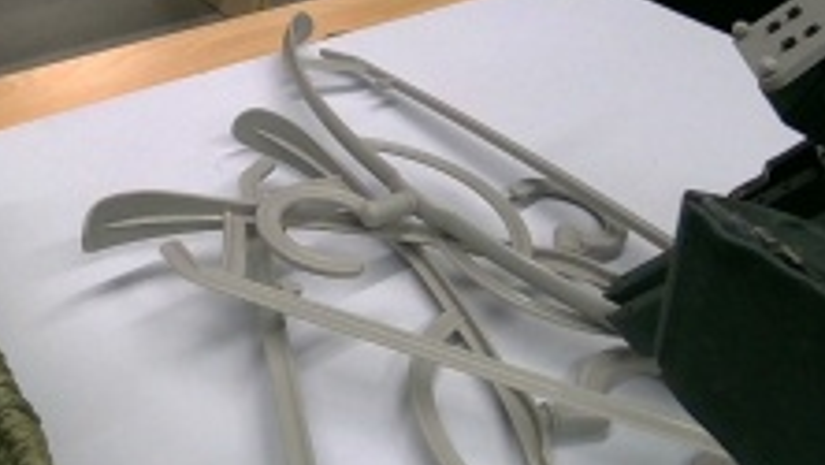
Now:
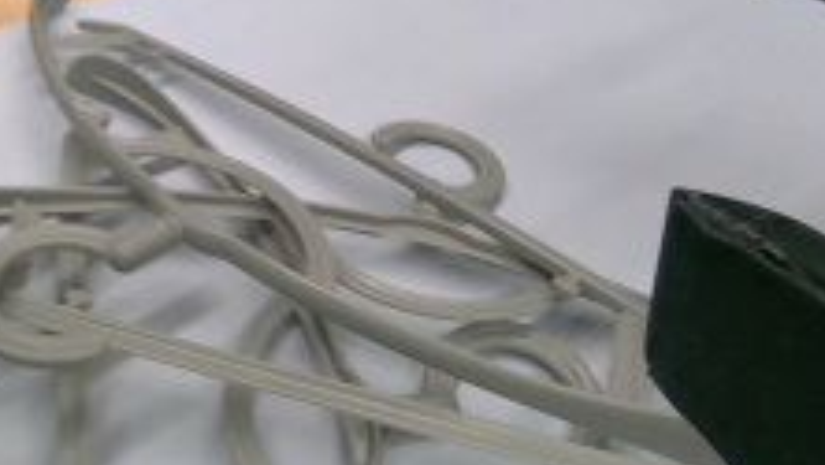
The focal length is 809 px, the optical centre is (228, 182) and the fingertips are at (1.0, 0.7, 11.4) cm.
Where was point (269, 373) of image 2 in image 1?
[456, 355]
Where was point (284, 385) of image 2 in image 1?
[469, 364]
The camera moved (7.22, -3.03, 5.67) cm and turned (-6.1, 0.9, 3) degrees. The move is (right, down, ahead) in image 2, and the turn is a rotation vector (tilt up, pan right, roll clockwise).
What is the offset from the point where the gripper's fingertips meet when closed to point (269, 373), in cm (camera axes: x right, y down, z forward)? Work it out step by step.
Match in image 1: (456, 355)
Lens distortion: small
With the camera's turn undone = (456, 355) rotated by (6.1, -0.9, -3) degrees = (445, 255)
Shift in x = 445 - 269 = 176 px
Pixels from centre = 445 - 228 = 217 px
Depth = (focal length · move right - pixels from centre · move ahead) / shift = (809 · 7.22 - 217 · 5.67) / 176 = (5840.98 - 1230.39) / 176 = 4610.59 / 176 = 26.2 cm
Right of the camera = (x - centre x) · depth / focal length = (269 - 228) · 26.2 / 809 = 1.3 cm
Down from the camera = (y - centre y) · depth / focal length = (373 - 182) · 26.2 / 809 = 6.2 cm
From the fingertips = (right, down, depth) - fingertips = (1.3, 6.2, 26.2) - (1.0, 0.7, 11.4) = (0.3, 5.5, 14.8) cm
Between the fingers? no
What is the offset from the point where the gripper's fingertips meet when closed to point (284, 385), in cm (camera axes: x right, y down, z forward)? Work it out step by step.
Match in image 1: (469, 364)
Lens distortion: small
With the camera's turn undone = (469, 364) rotated by (6.1, -0.9, -3) degrees = (458, 263)
Shift in x = 458 - 284 = 174 px
Pixels from centre = 458 - 228 = 230 px
Depth = (focal length · move right - pixels from centre · move ahead) / shift = (809 · 7.22 - 230 · 5.67) / 174 = (5840.98 - 1304.1) / 174 = 4536.88 / 174 = 26.1 cm
Right of the camera = (x - centre x) · depth / focal length = (284 - 228) · 26.1 / 809 = 1.8 cm
Down from the camera = (y - centre y) · depth / focal length = (385 - 182) · 26.1 / 809 = 6.5 cm
From the fingertips = (right, down, depth) - fingertips = (1.8, 6.5, 26.1) - (1.0, 0.7, 11.4) = (0.8, 5.8, 14.7) cm
Between the fingers? no
